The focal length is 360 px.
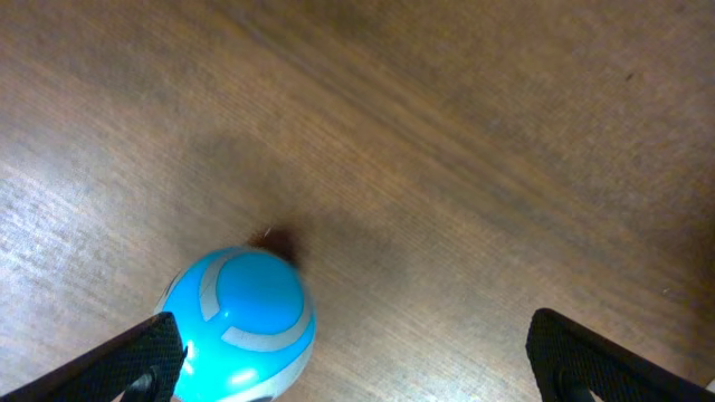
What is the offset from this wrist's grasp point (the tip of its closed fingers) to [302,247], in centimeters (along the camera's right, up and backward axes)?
(-2.5, 1.3, -7.2)

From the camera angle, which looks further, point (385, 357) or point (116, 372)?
point (385, 357)

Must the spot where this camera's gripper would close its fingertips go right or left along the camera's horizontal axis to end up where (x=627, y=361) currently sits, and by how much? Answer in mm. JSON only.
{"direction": "right", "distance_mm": 49}

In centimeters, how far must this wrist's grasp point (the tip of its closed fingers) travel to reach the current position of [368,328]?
8.4

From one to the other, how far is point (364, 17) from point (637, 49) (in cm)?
12.3

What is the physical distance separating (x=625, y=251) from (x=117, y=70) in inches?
9.70

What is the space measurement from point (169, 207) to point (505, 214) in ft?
0.51

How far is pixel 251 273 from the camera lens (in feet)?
0.42

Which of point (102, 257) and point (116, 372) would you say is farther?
point (102, 257)

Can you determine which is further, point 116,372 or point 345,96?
point 345,96

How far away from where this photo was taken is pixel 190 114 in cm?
15.8

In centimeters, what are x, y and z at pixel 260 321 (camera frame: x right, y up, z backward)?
(-3.2, -3.9, -11.9)

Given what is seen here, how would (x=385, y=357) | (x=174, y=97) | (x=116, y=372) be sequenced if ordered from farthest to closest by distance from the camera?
(x=385, y=357) → (x=174, y=97) → (x=116, y=372)

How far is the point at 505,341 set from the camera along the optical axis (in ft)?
0.58

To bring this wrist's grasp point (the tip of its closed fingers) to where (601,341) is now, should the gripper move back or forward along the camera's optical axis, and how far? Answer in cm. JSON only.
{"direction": "back", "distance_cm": 2.2}

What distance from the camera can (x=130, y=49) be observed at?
0.503 feet

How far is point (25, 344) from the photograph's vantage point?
0.557 ft

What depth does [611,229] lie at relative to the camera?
0.563ft

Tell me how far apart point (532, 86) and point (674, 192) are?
0.284ft

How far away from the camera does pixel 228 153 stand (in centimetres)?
16.1

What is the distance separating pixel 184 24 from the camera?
152mm

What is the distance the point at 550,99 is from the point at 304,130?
0.11m

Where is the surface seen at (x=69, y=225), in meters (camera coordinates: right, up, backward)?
(-0.131, -0.010, -0.163)

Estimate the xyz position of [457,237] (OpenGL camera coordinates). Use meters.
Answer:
(0.046, -0.016, -0.169)

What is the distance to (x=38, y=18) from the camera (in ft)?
0.49

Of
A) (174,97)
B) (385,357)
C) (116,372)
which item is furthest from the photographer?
(385,357)

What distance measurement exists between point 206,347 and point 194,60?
0.12 m
